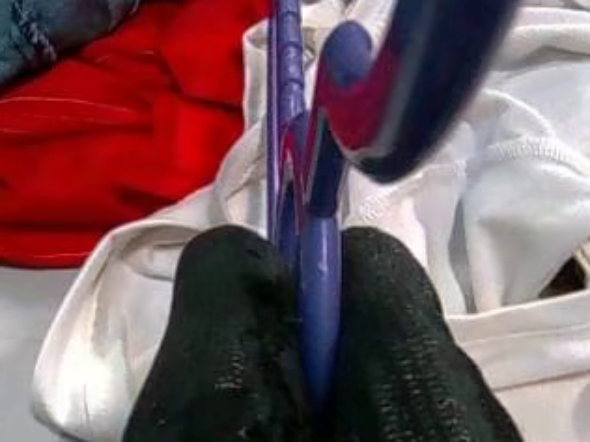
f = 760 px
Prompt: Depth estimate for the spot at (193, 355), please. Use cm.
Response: about 6.7 centimeters

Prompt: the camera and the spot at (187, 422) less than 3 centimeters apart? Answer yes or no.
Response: no

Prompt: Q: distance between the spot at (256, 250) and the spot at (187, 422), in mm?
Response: about 26 millimeters

